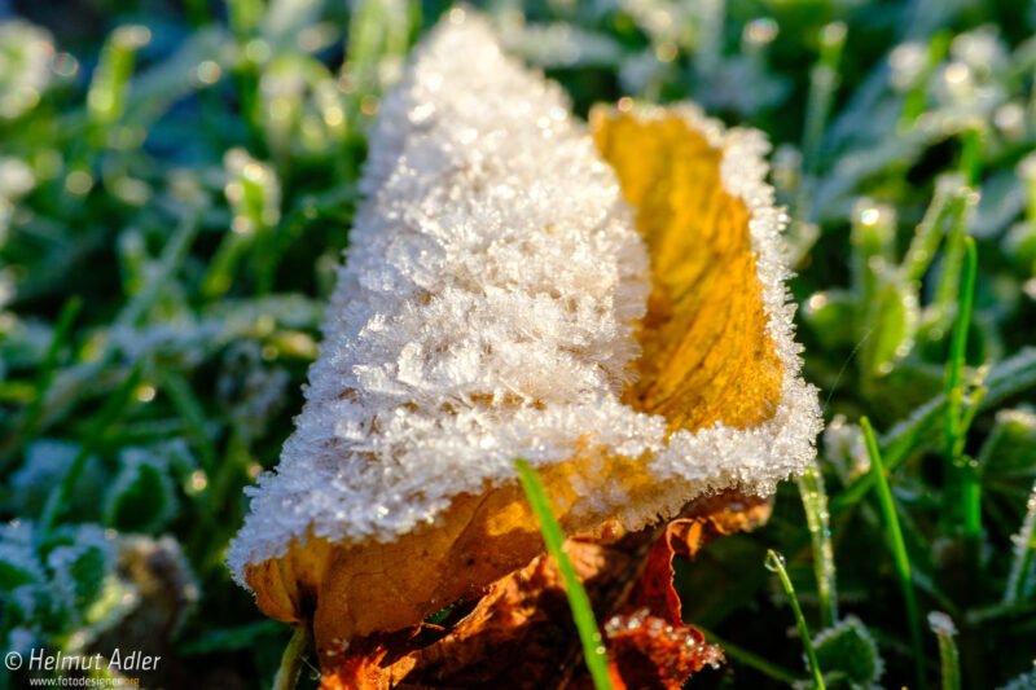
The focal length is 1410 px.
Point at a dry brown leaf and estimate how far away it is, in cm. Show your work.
Pixel: (544, 624)
Endpoints: (323, 686), (765, 515)
Span in pixels = √((765 - 323)² + (686 - 515)²) = 474 px
Real span ≈ 3.5 cm
Depth = focal length · real span / span in pixels = 1410 · 3.5 / 474 = 10.4 cm
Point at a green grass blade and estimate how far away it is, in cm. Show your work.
Pixel: (958, 354)
Endpoints: (948, 460), (969, 237)
Span in pixels = √((969 - 948)² + (460 - 237)²) = 224 px
Real span ≈ 1.8 cm
Depth = focal length · real span / span in pixels = 1410 · 1.8 / 224 = 11.3 cm
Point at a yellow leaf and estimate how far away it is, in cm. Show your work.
Pixel: (672, 385)
Endpoints: (323, 656), (750, 210)
Span in pixels = √((750 - 323)² + (656 - 210)²) = 617 px
Real span ≈ 4.5 cm
Depth = focal length · real span / span in pixels = 1410 · 4.5 / 617 = 10.3 cm
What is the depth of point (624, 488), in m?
0.097
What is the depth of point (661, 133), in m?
0.134
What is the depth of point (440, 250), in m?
0.111
